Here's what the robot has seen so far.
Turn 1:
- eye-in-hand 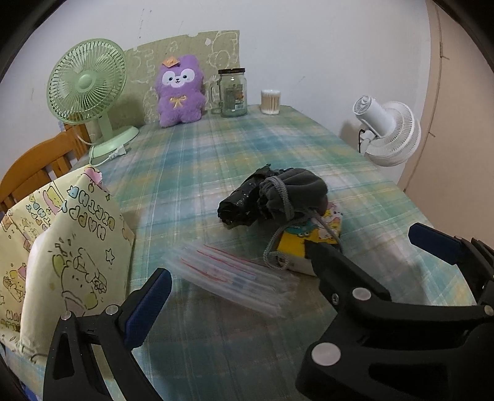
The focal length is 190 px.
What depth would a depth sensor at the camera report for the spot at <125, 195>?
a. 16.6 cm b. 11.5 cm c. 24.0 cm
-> c
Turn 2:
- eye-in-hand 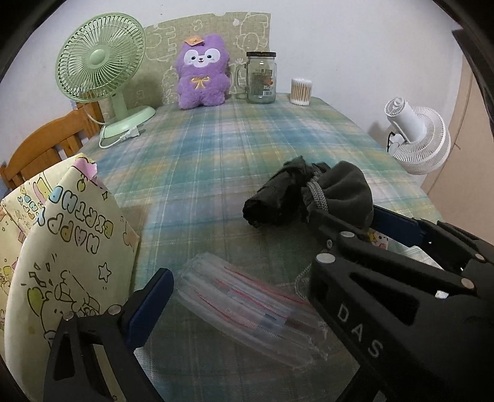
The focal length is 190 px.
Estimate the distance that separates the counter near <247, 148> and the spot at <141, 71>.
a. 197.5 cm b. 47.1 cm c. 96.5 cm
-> b
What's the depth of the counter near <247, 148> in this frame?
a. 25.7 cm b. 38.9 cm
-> a
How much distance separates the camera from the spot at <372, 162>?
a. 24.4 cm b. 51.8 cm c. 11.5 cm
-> a
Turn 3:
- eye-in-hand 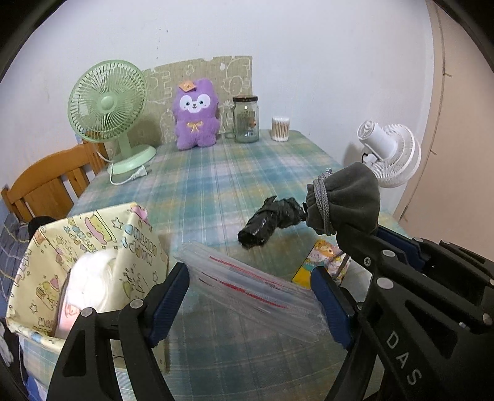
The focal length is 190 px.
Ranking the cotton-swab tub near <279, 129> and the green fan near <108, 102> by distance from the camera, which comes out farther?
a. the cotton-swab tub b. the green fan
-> a
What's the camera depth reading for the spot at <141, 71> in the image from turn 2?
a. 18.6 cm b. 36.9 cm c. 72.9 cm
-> b
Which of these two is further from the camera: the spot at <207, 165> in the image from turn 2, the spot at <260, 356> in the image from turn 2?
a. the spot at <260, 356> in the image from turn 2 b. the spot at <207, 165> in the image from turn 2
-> b
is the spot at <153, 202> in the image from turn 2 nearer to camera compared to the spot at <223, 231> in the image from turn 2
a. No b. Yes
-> a
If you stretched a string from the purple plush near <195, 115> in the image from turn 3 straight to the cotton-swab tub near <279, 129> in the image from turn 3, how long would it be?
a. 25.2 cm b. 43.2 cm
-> a
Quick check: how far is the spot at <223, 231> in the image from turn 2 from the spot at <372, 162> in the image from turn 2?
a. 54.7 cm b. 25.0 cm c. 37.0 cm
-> b
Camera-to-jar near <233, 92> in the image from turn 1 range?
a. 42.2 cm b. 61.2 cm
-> a
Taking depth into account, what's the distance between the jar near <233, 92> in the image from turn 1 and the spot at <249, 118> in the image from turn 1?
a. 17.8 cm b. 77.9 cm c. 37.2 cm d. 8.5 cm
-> d
